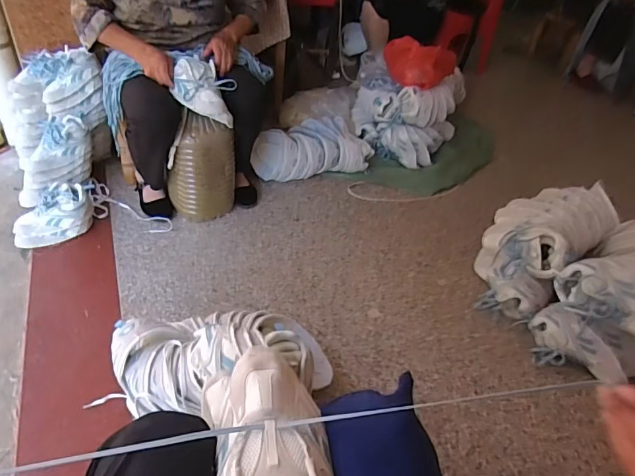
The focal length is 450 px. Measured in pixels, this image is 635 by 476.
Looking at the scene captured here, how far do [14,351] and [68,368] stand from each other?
157 millimetres

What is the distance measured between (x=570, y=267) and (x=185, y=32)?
112.3cm

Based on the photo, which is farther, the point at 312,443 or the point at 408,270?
the point at 408,270

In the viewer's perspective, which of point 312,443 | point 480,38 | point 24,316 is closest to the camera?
point 312,443

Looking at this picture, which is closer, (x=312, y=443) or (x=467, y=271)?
(x=312, y=443)

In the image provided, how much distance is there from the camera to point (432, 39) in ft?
7.33

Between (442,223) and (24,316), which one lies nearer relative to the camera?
(24,316)

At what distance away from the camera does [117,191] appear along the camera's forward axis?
4.589 feet

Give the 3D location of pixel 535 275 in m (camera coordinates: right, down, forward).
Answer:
(0.519, 0.091, 1.114)

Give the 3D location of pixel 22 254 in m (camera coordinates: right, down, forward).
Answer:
(-0.805, 0.044, 1.174)

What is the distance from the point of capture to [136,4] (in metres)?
1.10

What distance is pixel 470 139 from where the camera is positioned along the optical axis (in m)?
1.86

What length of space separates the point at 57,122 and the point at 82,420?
2.778 ft

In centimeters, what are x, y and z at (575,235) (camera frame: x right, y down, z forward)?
(60.9, -0.6, 111.0)

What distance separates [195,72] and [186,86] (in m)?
0.04

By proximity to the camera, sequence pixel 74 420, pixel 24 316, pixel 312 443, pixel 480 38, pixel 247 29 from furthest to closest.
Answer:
pixel 480 38, pixel 247 29, pixel 24 316, pixel 74 420, pixel 312 443

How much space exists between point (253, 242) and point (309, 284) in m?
0.22

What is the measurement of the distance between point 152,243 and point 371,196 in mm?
746

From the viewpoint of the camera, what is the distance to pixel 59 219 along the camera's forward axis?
1.19m

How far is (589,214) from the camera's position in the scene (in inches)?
46.29

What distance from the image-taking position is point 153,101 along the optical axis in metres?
1.11

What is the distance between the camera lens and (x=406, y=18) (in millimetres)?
2124

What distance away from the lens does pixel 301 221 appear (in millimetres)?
1422
